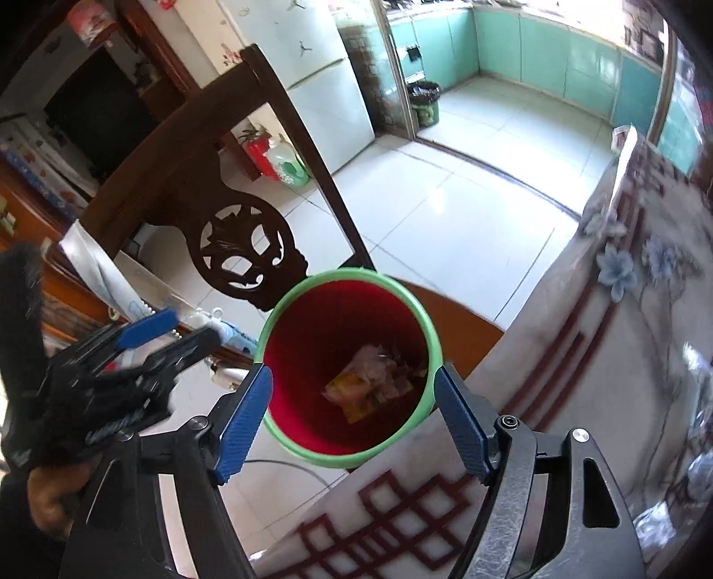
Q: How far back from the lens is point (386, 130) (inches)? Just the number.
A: 61.8
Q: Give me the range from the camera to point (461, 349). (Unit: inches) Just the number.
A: 19.6
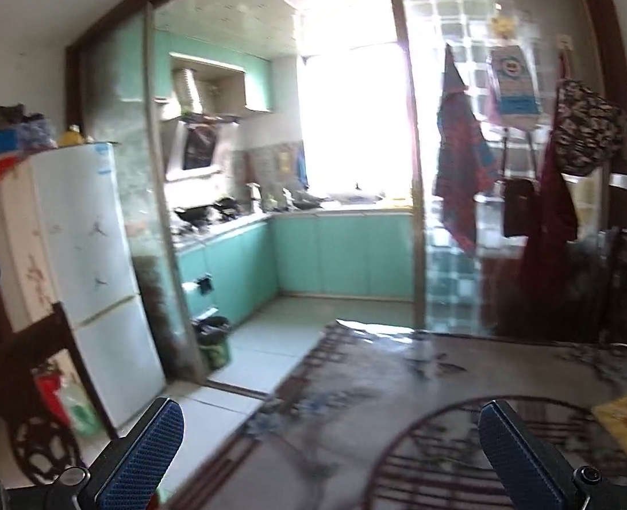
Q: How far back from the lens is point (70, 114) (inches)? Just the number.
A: 69.5
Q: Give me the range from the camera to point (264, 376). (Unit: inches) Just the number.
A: 77.5
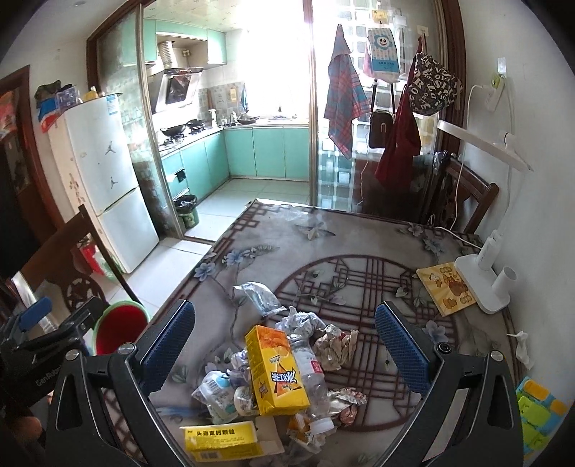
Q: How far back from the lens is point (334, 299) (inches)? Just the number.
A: 18.0
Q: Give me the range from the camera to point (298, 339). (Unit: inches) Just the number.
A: 13.1
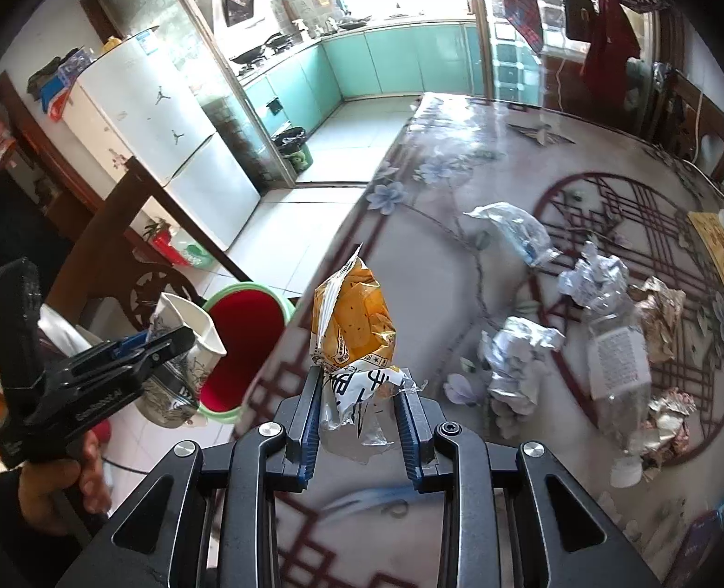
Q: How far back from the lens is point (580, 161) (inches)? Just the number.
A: 13.0
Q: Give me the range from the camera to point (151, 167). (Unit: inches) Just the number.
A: 40.7
